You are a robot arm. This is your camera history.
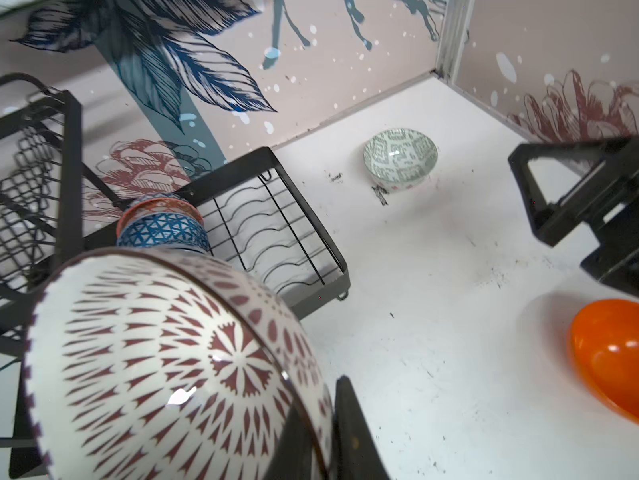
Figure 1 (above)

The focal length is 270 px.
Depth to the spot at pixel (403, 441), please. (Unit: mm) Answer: 299
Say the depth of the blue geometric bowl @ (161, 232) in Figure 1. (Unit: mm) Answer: 370
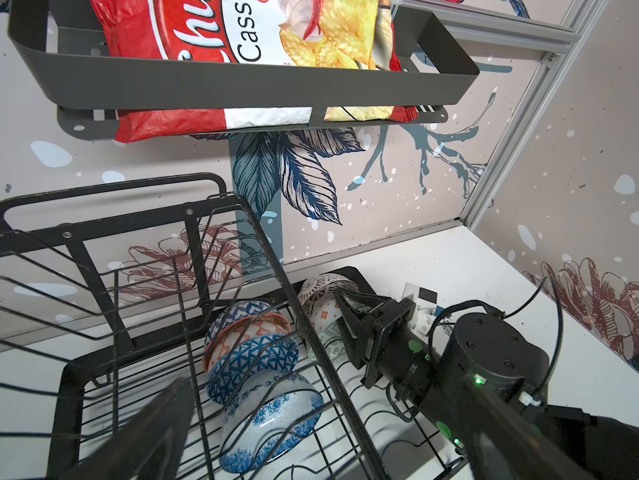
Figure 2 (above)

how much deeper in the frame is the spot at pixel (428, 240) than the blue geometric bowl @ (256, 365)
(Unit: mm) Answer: 372
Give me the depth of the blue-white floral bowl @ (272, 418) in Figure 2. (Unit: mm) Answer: 279
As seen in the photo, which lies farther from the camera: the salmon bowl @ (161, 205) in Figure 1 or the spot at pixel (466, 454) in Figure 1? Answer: salmon bowl @ (161, 205) in Figure 1
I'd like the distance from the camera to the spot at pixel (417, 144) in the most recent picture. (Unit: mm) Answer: 564
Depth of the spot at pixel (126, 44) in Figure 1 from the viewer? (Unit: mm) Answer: 409
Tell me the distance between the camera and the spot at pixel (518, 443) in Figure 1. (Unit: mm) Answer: 282
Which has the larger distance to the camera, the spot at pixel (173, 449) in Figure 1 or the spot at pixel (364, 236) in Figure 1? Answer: spot at pixel (364, 236) in Figure 1
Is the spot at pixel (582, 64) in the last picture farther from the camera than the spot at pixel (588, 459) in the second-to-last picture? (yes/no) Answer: Yes
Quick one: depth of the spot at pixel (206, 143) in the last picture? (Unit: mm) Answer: 390
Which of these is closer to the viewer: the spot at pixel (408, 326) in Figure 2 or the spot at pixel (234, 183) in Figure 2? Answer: spot at pixel (408, 326) in Figure 2
